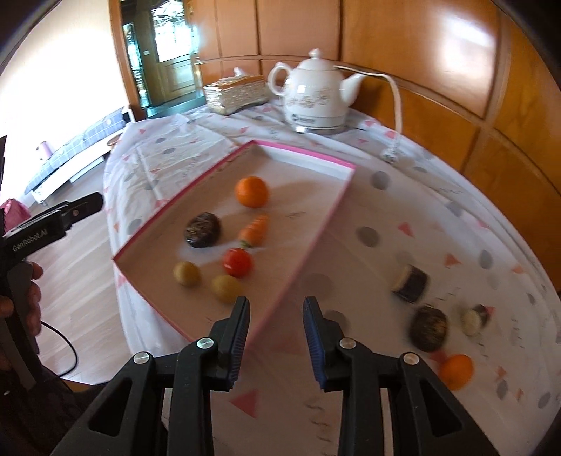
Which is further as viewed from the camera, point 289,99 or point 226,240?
point 289,99

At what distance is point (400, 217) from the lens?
0.268 metres

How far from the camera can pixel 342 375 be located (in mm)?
63

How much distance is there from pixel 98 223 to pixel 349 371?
1582 mm

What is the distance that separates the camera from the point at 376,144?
0.394m

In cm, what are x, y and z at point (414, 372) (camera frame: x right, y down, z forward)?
(4.9, 4.5, 5.5)

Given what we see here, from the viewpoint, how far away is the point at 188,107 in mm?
665

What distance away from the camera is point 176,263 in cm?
23.0

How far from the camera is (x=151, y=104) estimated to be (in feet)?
9.728

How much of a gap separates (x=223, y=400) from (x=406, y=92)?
58.6 centimetres

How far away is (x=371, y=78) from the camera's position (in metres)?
0.354

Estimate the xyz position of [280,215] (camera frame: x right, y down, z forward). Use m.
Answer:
(0.005, -0.036, 0.268)

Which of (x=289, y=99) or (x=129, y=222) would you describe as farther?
(x=289, y=99)

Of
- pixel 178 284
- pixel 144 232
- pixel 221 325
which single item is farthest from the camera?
pixel 144 232

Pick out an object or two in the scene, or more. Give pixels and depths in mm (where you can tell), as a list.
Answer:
- dark round fruit (202, 230): 229 mm
- pink-rimmed tray (309, 242)
- small carrot (255, 231): 231 mm
- red tomato (237, 262): 203 mm

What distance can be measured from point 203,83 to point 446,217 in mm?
1533

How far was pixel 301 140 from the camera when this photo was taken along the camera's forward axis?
38.7cm

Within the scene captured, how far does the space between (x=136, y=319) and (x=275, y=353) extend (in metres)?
0.167
